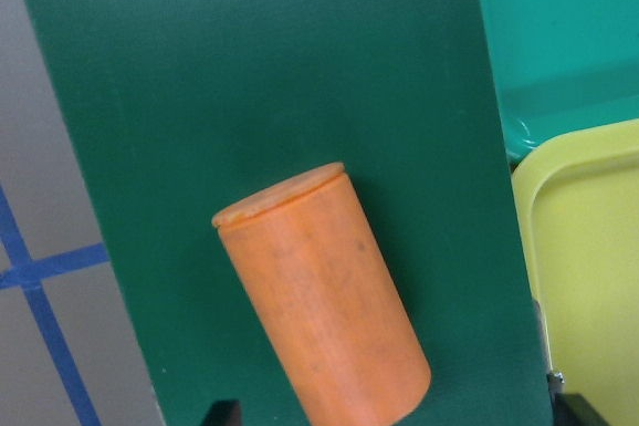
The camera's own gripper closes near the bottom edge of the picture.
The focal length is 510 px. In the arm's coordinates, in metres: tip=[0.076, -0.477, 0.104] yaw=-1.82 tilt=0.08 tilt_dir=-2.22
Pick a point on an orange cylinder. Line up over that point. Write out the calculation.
Orange cylinder: at (299, 240)
Going straight down, the gripper lands at: (393, 406)
Error right in the picture ≈ -0.027 m
Error up in the picture ≈ 0.055 m
Picture right, in the arm's axes = (cos(yaw), sin(yaw)) = (cos(-1.82), sin(-1.82)) = (-0.247, -0.969)
Picture up, in the arm's axes = (-sin(yaw), cos(yaw)) = (0.969, -0.247)
Move = error right × picture right + error up × picture up = -0.027 × (-0.247, -0.969) + 0.055 × (0.969, -0.247) = (0.060, 0.013) m
Target = tip + move = (0.076, -0.477) + (0.060, 0.013) = (0.136, -0.464) m
Length of the move = √(0.060² + 0.013²) = 0.061 m
Lined up to begin with (within 0.02 m)? 0.061 ≥ 0.02, so no
